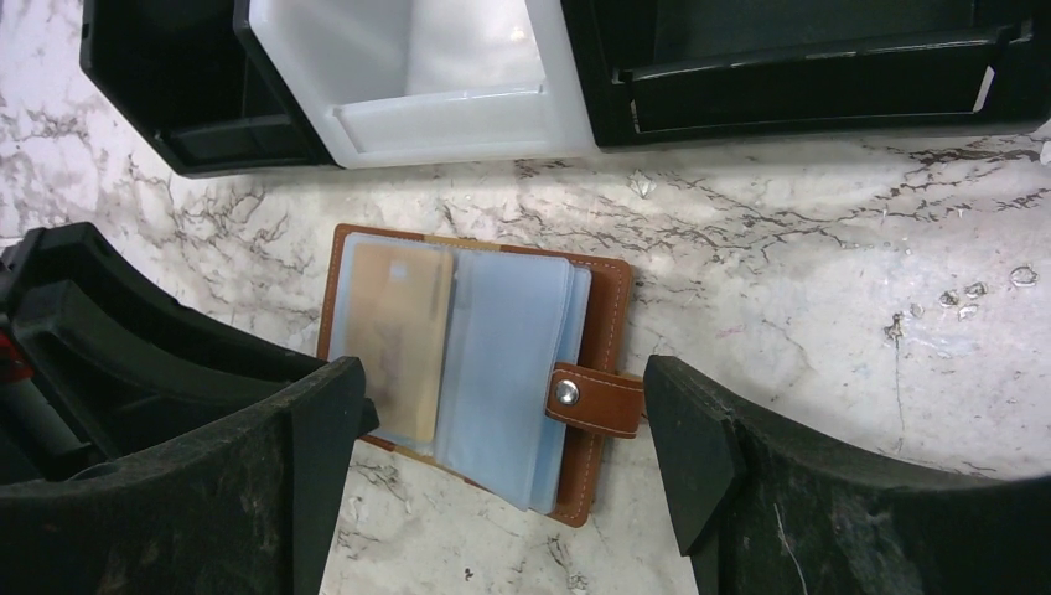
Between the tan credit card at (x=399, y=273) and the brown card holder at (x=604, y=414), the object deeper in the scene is the tan credit card.
